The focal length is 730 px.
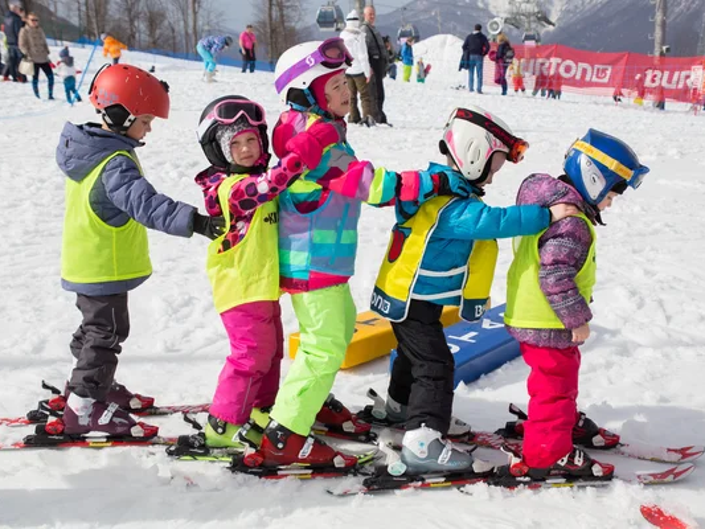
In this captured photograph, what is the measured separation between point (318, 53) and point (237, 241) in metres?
0.87

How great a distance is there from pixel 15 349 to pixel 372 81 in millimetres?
9488

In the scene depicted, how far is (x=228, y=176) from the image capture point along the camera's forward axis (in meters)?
3.14

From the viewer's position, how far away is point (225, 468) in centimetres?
318

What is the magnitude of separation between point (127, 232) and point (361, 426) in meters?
1.46

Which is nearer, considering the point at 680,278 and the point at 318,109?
the point at 318,109

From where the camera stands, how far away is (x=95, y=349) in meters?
3.42

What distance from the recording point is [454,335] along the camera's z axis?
14.8 feet

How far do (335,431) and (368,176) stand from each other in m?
1.39

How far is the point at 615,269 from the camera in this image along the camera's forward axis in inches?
237

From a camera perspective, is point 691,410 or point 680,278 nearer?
point 691,410

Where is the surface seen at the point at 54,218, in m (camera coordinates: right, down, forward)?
(-3.03, -0.46, 7.48)

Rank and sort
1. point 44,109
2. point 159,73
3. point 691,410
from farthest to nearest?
point 159,73, point 44,109, point 691,410

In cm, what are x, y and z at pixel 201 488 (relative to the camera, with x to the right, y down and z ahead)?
(-63, 93, 304)

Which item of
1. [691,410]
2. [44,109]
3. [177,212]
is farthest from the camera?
[44,109]

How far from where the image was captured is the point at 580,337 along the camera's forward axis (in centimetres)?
289

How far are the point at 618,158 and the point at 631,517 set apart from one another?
1.40 meters

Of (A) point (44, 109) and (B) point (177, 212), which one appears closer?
(B) point (177, 212)

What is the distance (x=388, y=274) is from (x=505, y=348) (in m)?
1.51

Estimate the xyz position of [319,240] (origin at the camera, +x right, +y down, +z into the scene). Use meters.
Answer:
(-0.14, -0.10, 3.08)

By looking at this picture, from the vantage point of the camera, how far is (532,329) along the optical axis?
2.99 meters

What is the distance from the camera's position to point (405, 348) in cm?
325

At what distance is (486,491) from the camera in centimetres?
301
